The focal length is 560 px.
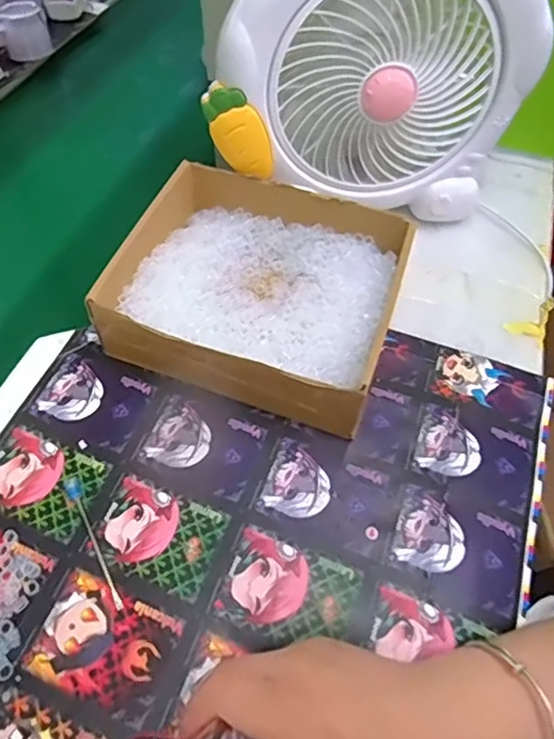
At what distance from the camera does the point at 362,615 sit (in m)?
0.36

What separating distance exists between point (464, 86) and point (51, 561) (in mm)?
462

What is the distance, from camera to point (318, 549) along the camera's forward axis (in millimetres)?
385

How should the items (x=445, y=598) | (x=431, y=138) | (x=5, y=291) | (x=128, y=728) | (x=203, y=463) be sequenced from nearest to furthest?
(x=128, y=728), (x=445, y=598), (x=203, y=463), (x=431, y=138), (x=5, y=291)

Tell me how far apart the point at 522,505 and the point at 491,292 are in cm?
18.5

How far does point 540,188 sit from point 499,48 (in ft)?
0.62

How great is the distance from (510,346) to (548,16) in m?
0.26

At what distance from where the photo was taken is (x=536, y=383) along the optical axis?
1.485 ft

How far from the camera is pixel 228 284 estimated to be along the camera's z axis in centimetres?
47.8

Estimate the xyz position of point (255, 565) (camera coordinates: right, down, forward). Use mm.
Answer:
(-14, 122, 378)

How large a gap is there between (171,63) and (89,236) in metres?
0.29

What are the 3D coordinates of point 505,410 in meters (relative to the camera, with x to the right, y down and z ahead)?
(0.173, 0.028, 0.440)

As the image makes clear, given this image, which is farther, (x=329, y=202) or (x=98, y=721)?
(x=329, y=202)

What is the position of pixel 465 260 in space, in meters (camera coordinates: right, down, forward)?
(0.173, -0.102, 0.513)

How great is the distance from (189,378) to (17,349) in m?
0.19

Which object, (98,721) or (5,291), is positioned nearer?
(98,721)

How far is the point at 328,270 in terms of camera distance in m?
0.47

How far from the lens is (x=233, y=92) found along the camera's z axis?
0.42 meters

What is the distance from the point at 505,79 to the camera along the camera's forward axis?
43.3 centimetres

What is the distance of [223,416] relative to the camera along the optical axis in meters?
0.43

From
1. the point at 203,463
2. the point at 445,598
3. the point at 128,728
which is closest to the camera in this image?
the point at 128,728

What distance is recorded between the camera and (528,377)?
0.46m

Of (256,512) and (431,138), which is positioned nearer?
(256,512)
